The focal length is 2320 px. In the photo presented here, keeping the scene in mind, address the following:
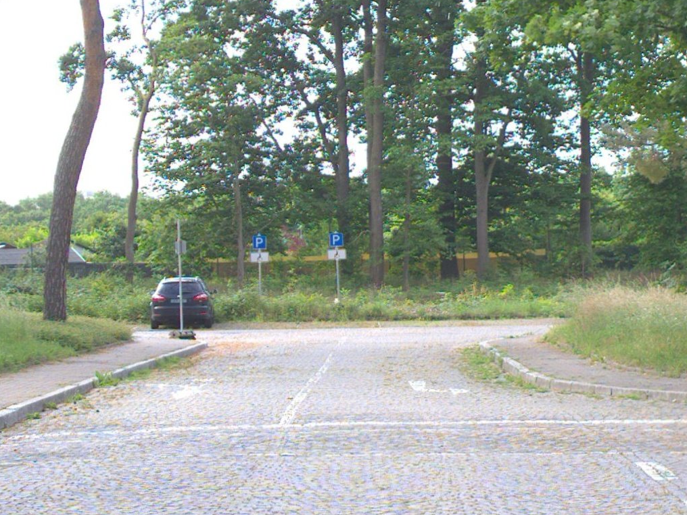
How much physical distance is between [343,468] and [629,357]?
18275 mm

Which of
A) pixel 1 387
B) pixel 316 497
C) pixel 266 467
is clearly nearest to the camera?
pixel 316 497

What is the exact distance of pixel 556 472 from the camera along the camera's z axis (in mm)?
17237

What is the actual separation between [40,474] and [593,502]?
4893 millimetres

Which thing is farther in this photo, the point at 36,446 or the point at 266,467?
the point at 36,446

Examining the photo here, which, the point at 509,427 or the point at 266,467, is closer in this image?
the point at 266,467

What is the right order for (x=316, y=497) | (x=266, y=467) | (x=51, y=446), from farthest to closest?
(x=51, y=446) → (x=266, y=467) → (x=316, y=497)

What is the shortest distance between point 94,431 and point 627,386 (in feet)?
27.0

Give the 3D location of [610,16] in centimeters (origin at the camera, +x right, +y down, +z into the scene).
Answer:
(357, -320, 3104)

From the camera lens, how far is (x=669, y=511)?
14.4 m

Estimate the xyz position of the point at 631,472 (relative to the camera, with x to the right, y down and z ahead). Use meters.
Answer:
(2.16, 1.60, 17.32)

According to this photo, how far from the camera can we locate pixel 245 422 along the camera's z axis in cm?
2401

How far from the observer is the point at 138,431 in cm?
2339

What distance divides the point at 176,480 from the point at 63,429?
758 centimetres

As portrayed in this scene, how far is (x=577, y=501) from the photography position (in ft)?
49.4

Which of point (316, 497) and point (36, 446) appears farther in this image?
point (36, 446)

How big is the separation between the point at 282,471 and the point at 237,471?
1.12 feet

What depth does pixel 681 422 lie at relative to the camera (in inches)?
911

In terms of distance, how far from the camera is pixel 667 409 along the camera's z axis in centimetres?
2602

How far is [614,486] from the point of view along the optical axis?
16.1 metres

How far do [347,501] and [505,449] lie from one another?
469 cm

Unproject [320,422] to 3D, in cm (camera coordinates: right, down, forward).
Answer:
(-23, 168, 2389)

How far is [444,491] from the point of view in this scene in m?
15.7
